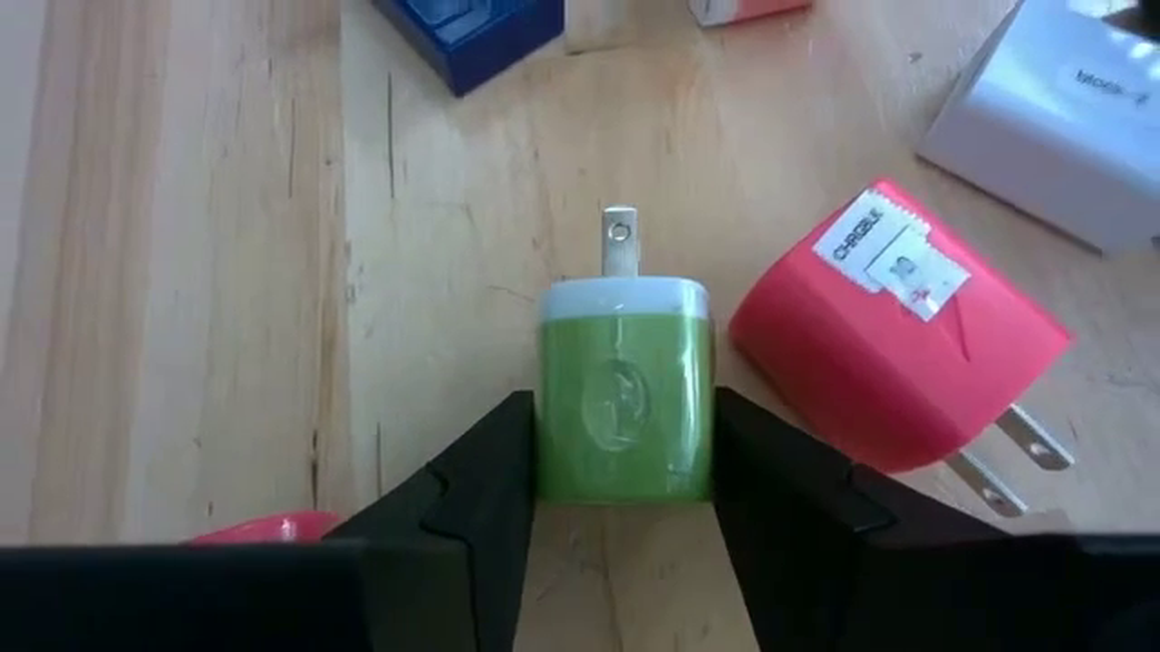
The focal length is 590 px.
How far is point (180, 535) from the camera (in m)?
0.110
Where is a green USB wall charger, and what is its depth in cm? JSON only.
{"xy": [626, 328], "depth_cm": 9.1}
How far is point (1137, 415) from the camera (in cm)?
11.7
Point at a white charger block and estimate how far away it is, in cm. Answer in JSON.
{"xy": [1044, 133], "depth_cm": 11.5}
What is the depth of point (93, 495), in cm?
11.3
